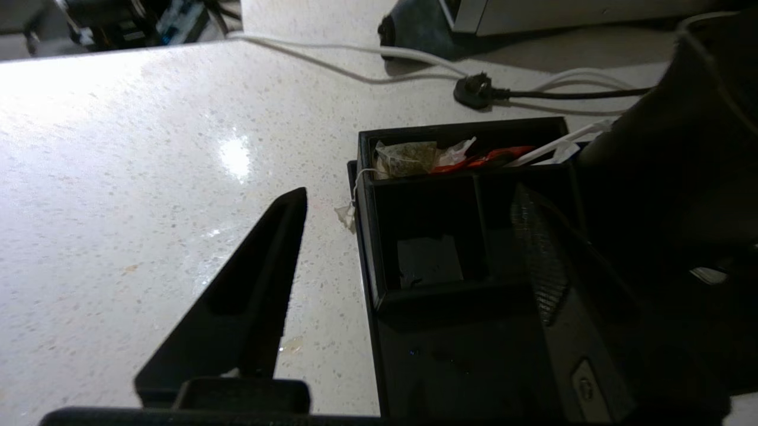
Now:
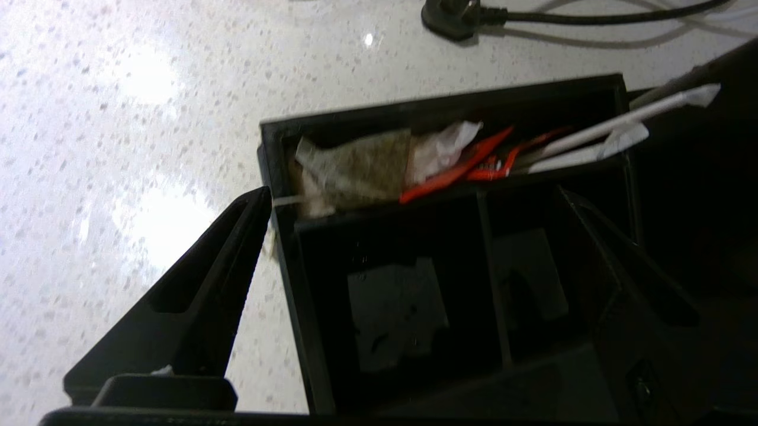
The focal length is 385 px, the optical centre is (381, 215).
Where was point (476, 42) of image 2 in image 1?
[490, 110]
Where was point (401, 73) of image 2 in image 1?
hidden
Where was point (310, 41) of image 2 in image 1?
[381, 107]
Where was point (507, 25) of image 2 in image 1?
[511, 99]
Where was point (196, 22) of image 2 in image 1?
[316, 96]
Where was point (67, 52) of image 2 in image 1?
[245, 110]
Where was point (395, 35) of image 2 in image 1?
[436, 105]
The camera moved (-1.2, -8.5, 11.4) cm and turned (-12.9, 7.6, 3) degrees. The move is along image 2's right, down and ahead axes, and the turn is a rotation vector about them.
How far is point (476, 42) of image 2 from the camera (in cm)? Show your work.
In image 1: (490, 110)
Lens distortion: small
With the camera's turn undone = (490, 110) rotated by (12.9, -7.6, -3) degrees = (436, 9)
Parallax in x = 436 - 476 = -40 px
Pixels from centre = 436 - 381 = 55 px
Depth = (focal length * move right - pixels from centre * move ahead) / parallax = (385 * (-1.2) - 55 * 11.4) / (-40) = (-462 - 627) / (-40) = -1089 / (-40) = 27.2 cm
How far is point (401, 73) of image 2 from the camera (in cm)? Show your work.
In image 1: hidden, so can't triangulate
Estimated depth ≈ 25.9 cm
